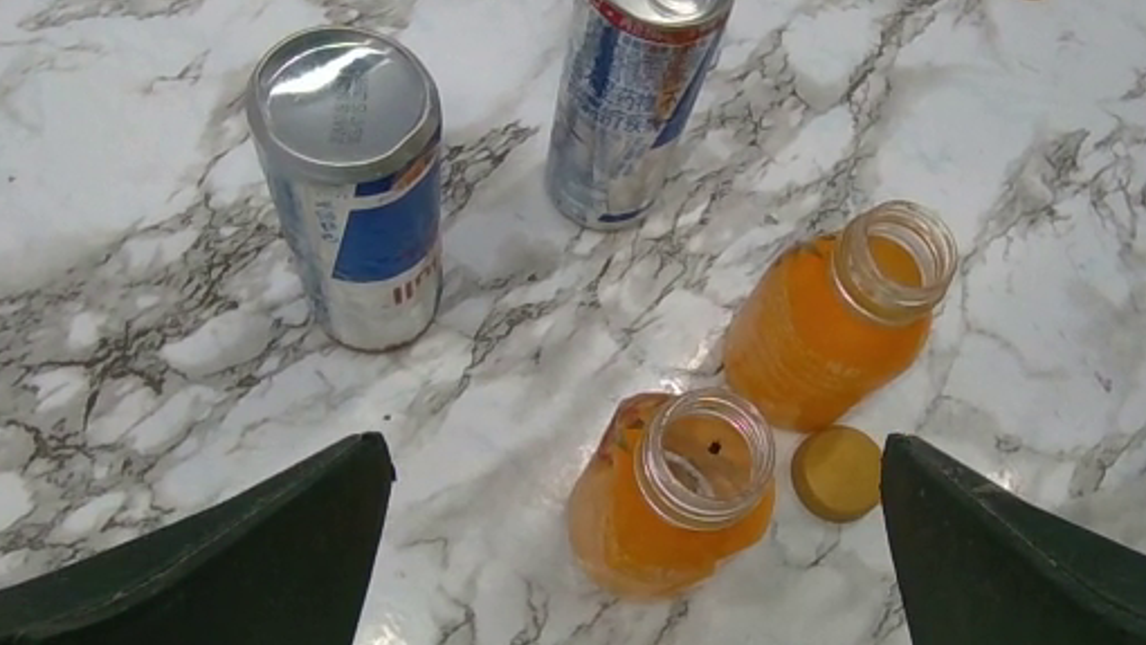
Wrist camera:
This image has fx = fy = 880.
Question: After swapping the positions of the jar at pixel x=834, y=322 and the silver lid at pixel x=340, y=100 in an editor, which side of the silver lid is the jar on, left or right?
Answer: left

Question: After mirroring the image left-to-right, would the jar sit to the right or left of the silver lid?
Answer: left

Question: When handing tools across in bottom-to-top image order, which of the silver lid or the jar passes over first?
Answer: the jar

